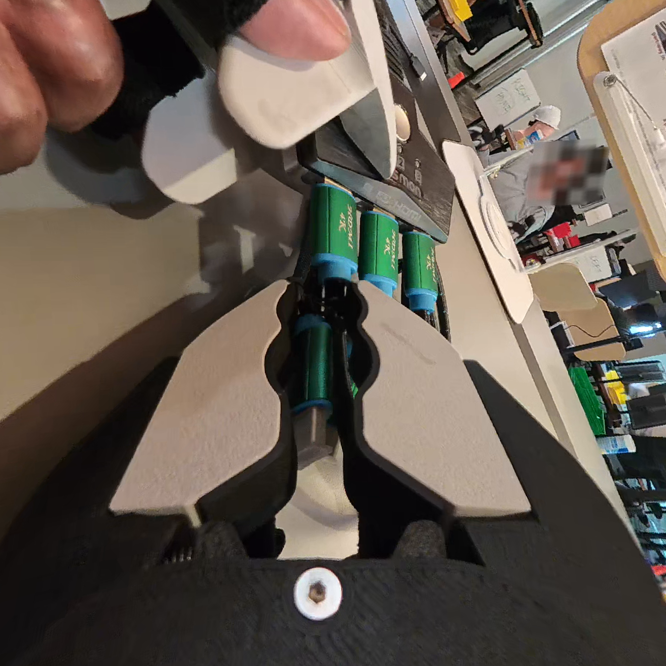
Prompt: Which one is more distant from the lens: pixel (268, 230) or pixel (146, 474)?
Response: pixel (268, 230)

Prompt: Compare pixel (487, 301) with pixel (418, 650): which one is closer to the camera?
Response: pixel (418, 650)

Prompt: Which is closer: pixel (53, 217), pixel (622, 413)?
Response: pixel (53, 217)

Prompt: What distance is pixel (662, 468) from the camera at? Measure in cm. Round it. Leave out the unit.
Response: 335

Prompt: Please give distance of pixel (53, 217) from pixel (146, 474). Measure in cm. Round it. Leave out the unit.
Response: 9

